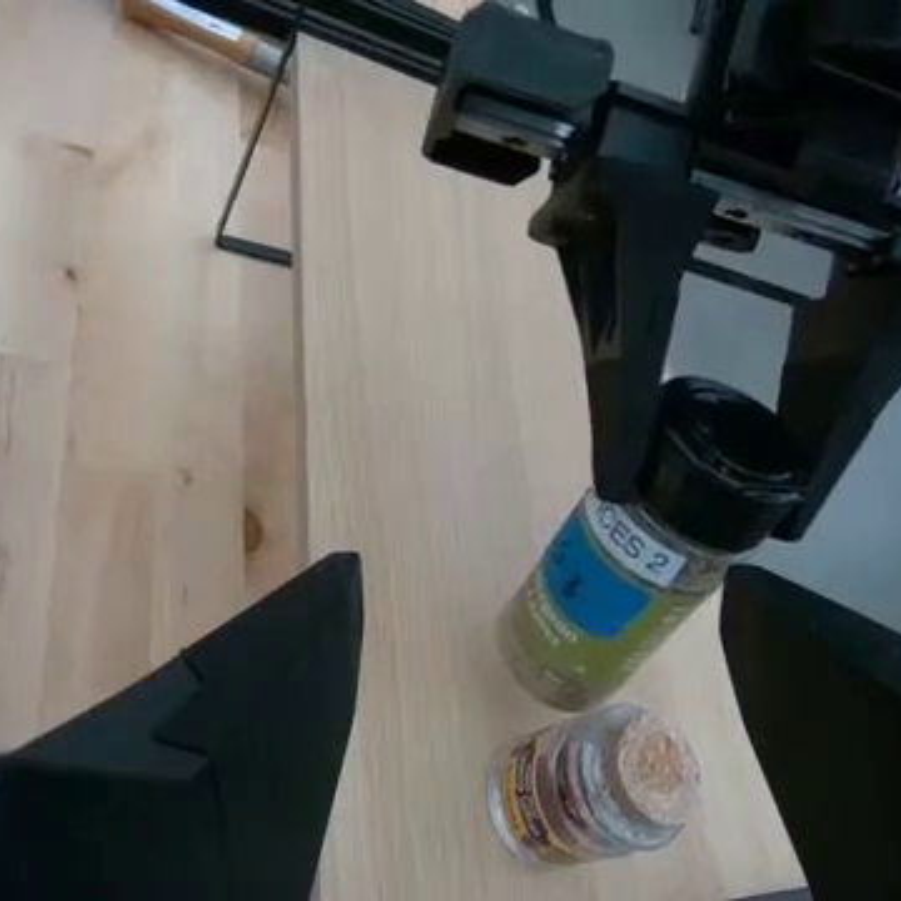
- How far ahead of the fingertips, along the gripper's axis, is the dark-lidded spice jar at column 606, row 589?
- 9.2 cm
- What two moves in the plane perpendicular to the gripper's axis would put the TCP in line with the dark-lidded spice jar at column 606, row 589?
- 2.5 cm to the right / 5.2 cm down
